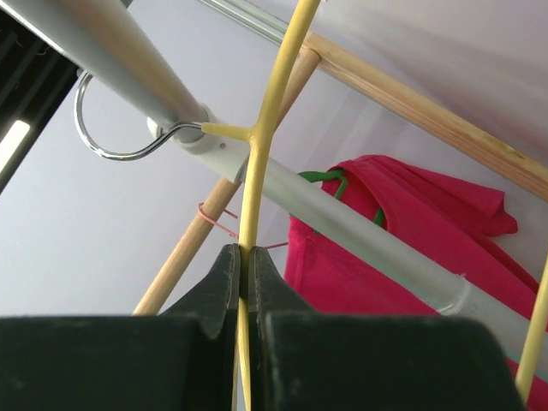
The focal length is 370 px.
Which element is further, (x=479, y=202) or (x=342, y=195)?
(x=479, y=202)

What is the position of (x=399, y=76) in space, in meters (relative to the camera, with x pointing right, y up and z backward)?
(0.194, 0.200, -0.589)

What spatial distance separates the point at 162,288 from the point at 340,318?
1.543 ft

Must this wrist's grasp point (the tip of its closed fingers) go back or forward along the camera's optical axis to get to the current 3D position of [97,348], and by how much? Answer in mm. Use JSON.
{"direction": "back", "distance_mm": 117}

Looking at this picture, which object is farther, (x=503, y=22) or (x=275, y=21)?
(x=275, y=21)

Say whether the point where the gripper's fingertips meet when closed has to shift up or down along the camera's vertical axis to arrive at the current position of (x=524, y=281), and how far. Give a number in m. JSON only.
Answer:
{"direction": "down", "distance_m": 0.089}

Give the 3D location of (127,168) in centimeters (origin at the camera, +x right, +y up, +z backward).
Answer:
(-25.9, 6.6, -63.7)

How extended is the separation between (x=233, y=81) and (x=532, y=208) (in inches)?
21.31

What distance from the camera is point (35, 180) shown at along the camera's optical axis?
2.066 ft

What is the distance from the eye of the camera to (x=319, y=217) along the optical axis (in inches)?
8.29

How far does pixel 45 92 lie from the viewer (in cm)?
203.3

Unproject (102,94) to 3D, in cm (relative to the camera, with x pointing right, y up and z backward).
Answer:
(-31.1, 20.1, -65.1)

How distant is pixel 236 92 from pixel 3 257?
0.504 metres

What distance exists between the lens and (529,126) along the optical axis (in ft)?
1.715

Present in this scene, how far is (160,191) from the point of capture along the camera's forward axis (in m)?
0.634

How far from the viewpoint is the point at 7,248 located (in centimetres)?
61.9

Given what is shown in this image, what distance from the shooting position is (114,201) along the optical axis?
0.631 m

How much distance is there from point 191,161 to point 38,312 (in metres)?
0.375

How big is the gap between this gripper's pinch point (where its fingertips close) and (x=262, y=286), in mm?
52

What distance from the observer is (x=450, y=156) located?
2.110ft

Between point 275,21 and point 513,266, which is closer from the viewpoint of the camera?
point 513,266

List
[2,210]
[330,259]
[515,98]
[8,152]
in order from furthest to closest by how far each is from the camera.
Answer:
[8,152], [2,210], [515,98], [330,259]

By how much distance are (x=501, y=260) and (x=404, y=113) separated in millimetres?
261

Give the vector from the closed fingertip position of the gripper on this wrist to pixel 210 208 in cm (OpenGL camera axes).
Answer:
(-7.2, 1.6, -33.3)

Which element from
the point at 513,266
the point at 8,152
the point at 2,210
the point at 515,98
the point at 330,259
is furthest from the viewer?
the point at 8,152

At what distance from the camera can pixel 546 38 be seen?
0.397 m

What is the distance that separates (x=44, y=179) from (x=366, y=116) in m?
0.577
